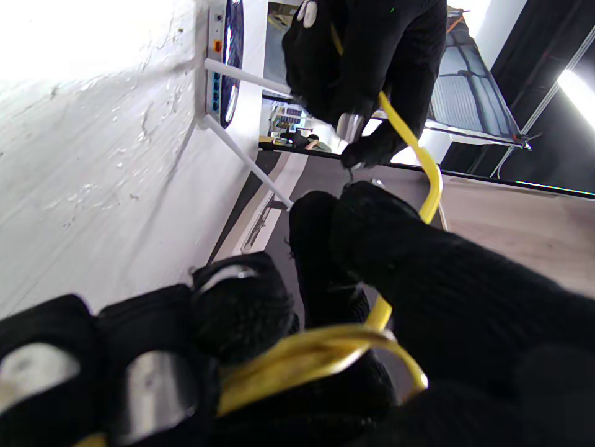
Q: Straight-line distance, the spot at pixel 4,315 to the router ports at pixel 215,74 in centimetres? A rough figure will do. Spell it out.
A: Forty centimetres
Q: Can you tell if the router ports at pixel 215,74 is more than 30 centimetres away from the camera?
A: Yep
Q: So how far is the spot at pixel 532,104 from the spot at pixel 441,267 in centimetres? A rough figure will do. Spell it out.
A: Five hundred twenty-one centimetres
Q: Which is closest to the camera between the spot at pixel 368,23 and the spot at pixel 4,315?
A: The spot at pixel 368,23
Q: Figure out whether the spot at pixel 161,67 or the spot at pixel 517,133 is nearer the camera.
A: The spot at pixel 161,67
